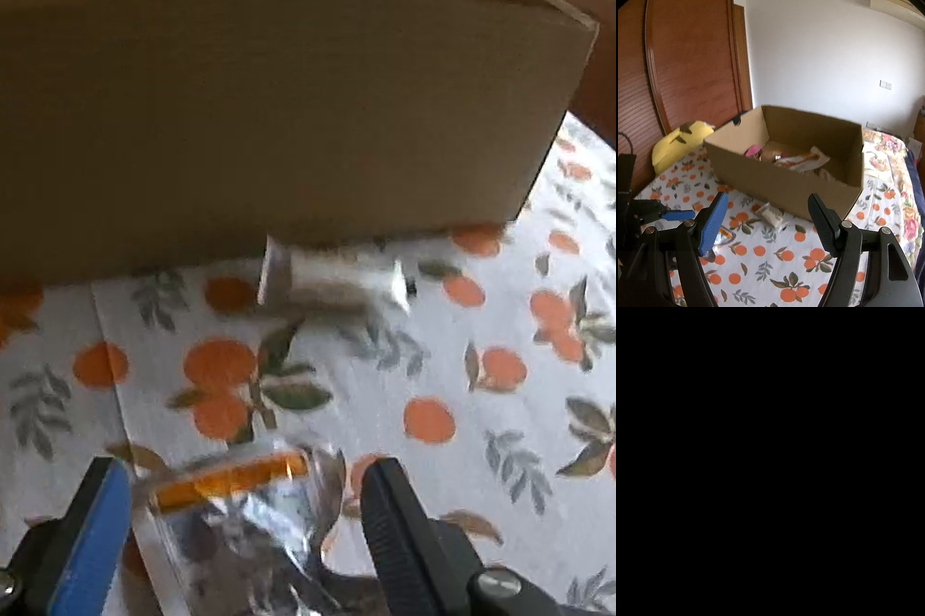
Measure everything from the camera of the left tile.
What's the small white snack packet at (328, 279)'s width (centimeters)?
2.5 cm.
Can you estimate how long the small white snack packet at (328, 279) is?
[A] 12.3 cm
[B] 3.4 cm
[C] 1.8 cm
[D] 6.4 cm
D
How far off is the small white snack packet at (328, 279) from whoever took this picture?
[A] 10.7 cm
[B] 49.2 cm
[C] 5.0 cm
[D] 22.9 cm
D
